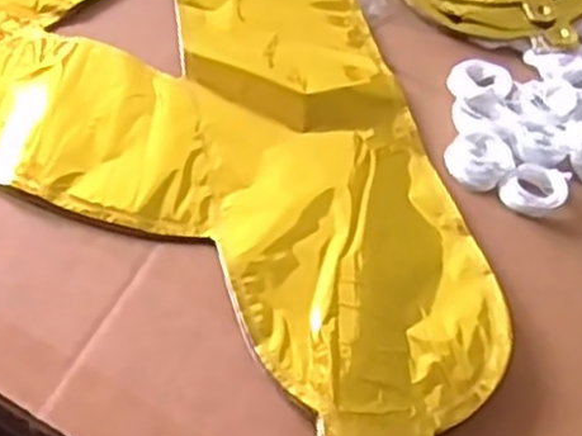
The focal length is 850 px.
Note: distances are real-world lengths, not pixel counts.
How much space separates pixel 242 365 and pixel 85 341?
63mm

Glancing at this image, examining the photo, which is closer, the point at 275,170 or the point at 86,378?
the point at 86,378

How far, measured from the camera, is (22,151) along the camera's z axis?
36.7 centimetres

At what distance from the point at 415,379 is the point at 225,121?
147mm

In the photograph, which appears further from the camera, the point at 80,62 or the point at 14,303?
the point at 80,62

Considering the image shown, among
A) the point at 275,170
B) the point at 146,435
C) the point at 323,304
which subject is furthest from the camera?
the point at 275,170

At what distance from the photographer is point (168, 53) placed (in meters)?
0.420

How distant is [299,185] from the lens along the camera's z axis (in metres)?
0.391

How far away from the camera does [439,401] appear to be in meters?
0.338

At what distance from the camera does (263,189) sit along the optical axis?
1.266ft

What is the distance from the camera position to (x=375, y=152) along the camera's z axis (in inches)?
16.23

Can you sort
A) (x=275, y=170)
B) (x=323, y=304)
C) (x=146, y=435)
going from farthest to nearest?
(x=275, y=170) > (x=323, y=304) > (x=146, y=435)

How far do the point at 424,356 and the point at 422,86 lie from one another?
163 mm

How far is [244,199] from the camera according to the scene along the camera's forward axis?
0.382 meters

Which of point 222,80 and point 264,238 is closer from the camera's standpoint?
point 264,238

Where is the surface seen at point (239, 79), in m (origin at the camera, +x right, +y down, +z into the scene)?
(-0.027, -0.068, 0.420)

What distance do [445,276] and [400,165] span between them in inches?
2.44

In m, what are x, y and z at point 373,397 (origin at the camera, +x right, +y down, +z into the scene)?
(0.029, 0.068, 0.333)

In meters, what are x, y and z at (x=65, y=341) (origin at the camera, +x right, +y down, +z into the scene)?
(-0.089, 0.049, 0.326)

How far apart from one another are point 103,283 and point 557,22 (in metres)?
0.288

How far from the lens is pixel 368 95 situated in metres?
0.428

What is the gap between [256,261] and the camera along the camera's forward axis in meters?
0.362

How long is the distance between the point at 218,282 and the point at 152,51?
132 millimetres
